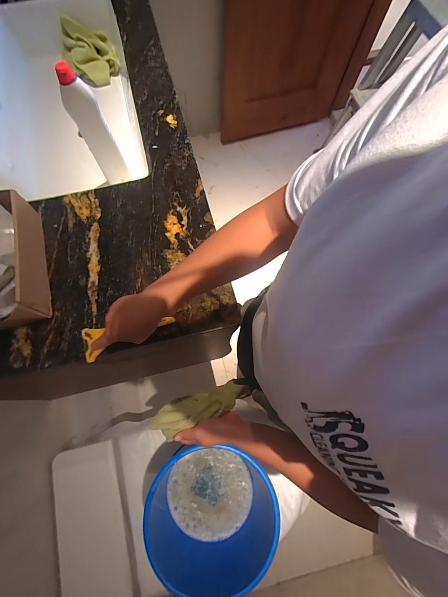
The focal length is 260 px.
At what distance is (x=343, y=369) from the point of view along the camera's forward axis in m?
0.20

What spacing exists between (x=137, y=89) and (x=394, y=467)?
873 mm

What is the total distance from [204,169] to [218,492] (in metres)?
1.55

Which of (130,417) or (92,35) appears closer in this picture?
(92,35)

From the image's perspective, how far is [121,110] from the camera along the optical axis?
92.8cm

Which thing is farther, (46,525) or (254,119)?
(254,119)

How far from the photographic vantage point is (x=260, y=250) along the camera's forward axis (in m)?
0.35

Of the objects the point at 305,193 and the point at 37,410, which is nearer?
the point at 305,193

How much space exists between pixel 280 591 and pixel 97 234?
1.32m

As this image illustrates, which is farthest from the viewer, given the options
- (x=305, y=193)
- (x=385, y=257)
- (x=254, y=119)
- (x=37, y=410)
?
(x=254, y=119)

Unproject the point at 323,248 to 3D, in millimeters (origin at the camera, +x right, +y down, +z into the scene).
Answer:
(79, -38, 218)

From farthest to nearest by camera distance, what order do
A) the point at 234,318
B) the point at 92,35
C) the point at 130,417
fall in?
the point at 130,417, the point at 92,35, the point at 234,318

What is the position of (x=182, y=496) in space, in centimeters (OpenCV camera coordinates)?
(-10.5, 49.5, 61.7)

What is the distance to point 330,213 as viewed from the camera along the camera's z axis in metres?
0.22

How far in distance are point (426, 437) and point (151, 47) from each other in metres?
1.00

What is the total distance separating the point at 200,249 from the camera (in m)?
0.37

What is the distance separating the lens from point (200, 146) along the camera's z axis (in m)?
1.63

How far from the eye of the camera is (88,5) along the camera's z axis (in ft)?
2.79

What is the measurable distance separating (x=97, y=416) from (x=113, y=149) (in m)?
1.03

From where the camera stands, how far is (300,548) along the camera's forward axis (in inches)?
39.44

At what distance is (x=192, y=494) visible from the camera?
622 mm

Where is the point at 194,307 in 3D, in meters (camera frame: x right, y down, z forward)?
(-0.057, 0.019, 0.495)

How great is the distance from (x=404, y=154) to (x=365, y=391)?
15.6 cm
